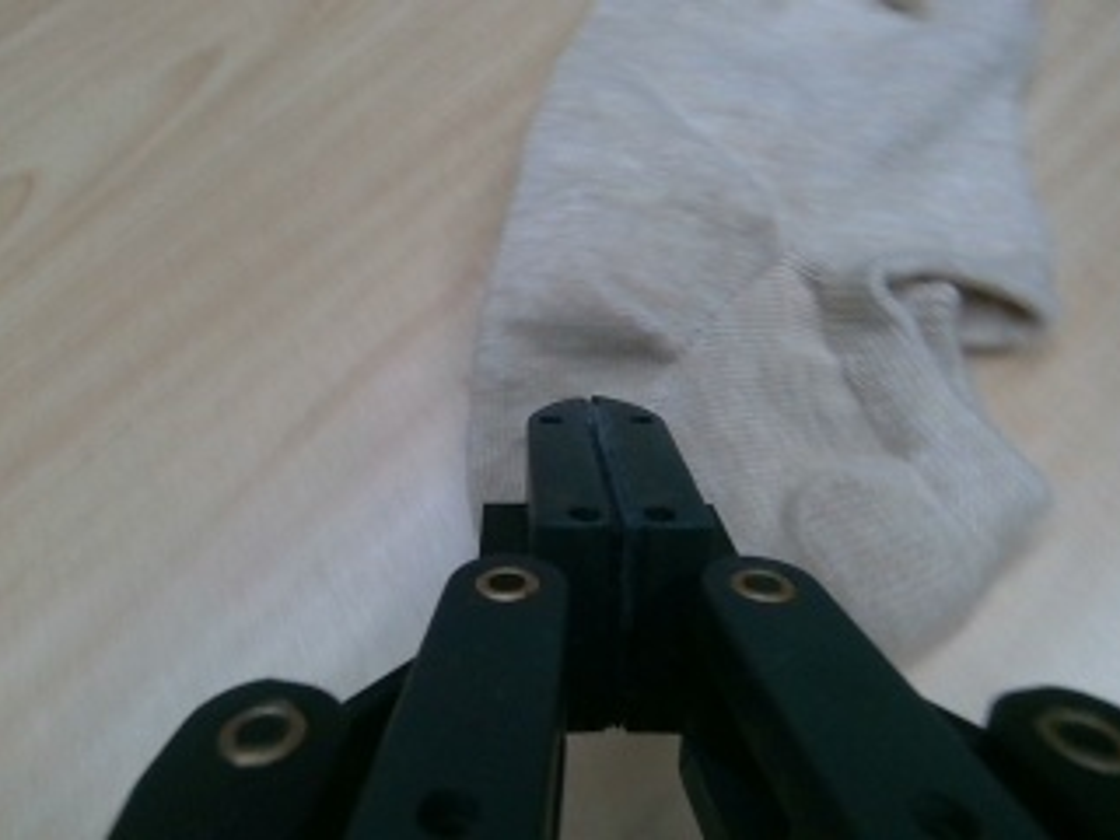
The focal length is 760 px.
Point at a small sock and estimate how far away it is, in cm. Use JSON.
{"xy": [775, 232], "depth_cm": 11.9}
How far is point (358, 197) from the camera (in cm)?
14.9
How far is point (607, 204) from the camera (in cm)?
12.7
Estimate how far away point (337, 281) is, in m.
0.141
